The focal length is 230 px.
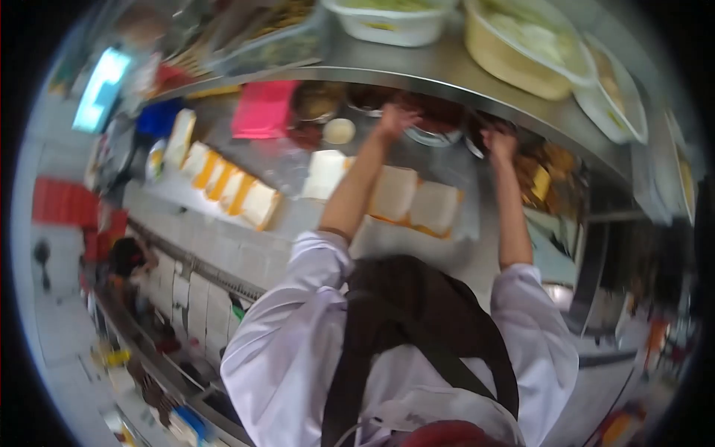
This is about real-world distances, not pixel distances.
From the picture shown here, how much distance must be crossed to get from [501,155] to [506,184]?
0.217 ft

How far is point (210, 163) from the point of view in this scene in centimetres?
73.0

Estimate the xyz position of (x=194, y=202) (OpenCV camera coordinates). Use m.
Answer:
(-0.703, -0.126, 0.763)

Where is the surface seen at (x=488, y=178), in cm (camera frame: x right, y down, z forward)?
(41.0, -17.4, 65.3)

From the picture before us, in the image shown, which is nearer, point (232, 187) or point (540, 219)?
point (540, 219)

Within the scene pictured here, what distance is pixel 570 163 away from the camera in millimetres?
569

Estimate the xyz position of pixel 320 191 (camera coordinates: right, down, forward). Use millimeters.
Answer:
(-130, -125, 697)

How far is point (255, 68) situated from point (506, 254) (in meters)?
0.599

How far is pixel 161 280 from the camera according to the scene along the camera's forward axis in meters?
1.875

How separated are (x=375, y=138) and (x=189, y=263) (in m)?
2.240

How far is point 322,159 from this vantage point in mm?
682

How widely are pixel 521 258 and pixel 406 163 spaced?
0.507 meters

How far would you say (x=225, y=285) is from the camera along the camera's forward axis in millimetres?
1710

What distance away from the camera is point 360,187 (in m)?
0.450

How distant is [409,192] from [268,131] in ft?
1.669

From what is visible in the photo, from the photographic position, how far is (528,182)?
1.957ft

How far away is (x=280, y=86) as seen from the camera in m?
0.660

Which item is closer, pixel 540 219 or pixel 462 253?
pixel 540 219

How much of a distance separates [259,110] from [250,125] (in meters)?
0.064

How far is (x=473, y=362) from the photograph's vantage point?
0.616 feet
